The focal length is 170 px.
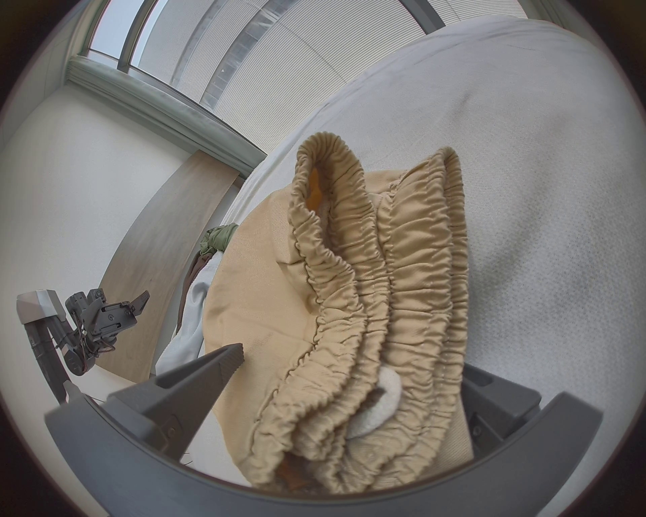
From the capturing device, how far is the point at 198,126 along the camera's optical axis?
32.83 inches

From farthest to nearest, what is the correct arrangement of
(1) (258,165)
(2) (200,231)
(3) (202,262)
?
(1) (258,165) > (2) (200,231) > (3) (202,262)

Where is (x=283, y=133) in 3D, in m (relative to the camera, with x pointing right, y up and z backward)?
(-0.269, 0.867, -1.030)

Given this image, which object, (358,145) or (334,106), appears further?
(334,106)

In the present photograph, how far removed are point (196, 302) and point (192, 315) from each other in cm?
3.6

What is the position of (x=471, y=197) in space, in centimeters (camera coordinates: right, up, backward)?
(7.8, 3.2, -7.1)

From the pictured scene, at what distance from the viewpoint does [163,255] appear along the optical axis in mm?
739

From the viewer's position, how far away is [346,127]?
0.244 metres

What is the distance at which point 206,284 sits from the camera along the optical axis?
15.00 inches

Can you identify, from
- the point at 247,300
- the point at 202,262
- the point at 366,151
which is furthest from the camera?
the point at 202,262

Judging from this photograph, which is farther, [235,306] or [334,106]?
[334,106]

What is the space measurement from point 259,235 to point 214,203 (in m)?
1.146

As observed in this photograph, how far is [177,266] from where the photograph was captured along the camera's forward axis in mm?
778

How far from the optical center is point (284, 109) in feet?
2.956

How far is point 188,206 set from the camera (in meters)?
0.904

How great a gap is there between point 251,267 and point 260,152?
1286 millimetres

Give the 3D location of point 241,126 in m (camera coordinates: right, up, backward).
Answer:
(-0.589, 0.962, -1.007)

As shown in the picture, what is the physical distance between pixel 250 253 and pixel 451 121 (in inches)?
8.26

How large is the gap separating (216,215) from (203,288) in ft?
2.912

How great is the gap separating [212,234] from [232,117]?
3.671 feet

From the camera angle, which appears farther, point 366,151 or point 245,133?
point 245,133

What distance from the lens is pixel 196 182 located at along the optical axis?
38.25 inches

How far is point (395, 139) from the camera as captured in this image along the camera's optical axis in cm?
13.5
